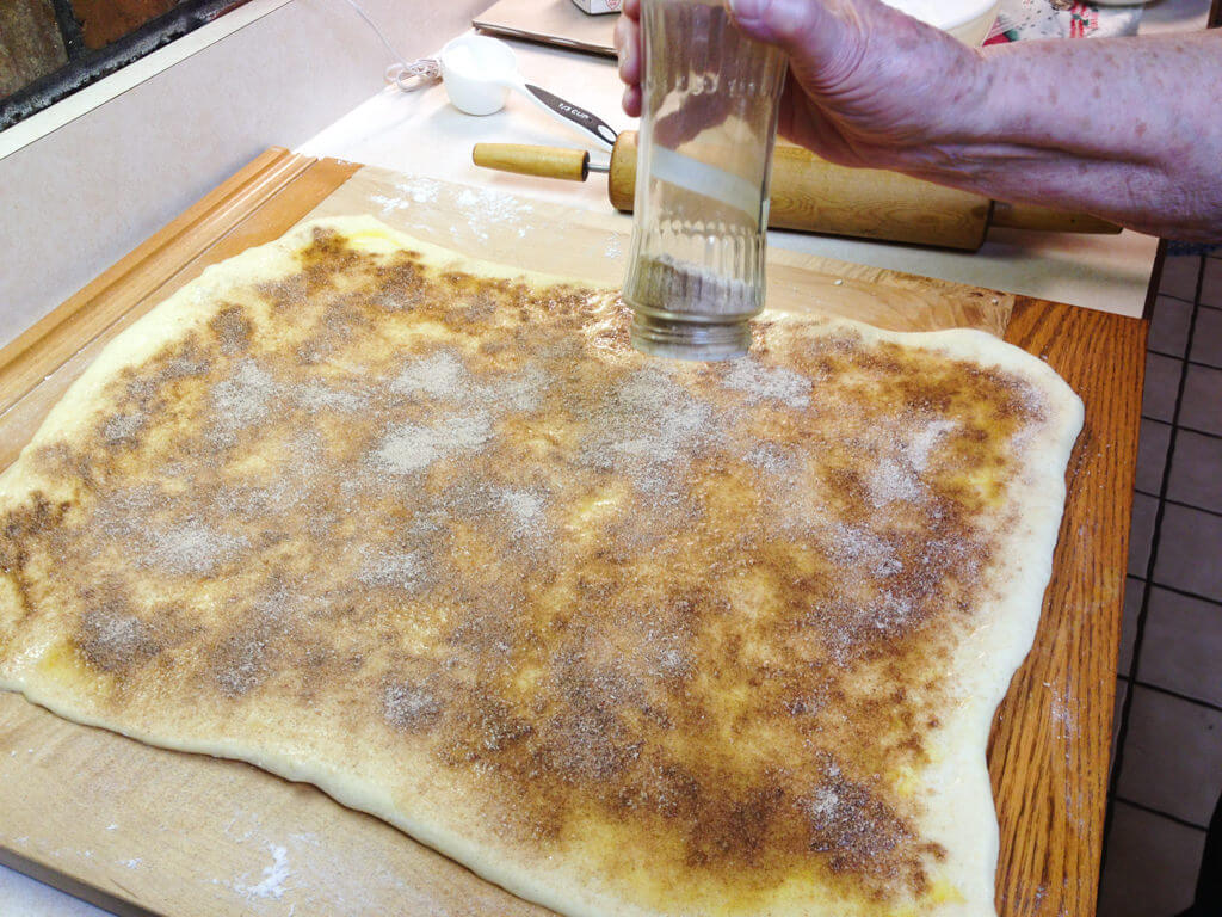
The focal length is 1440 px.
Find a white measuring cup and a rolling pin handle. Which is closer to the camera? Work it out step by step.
White measuring cup: pixel (500, 77), depth ~ 109.4 cm
Rolling pin handle: pixel (1049, 219), depth ~ 93.7 cm
Compare the depths: 93.7 < 109.4
Answer: rolling pin handle
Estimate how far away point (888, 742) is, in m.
0.71
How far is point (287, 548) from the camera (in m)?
0.79
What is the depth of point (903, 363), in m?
0.88
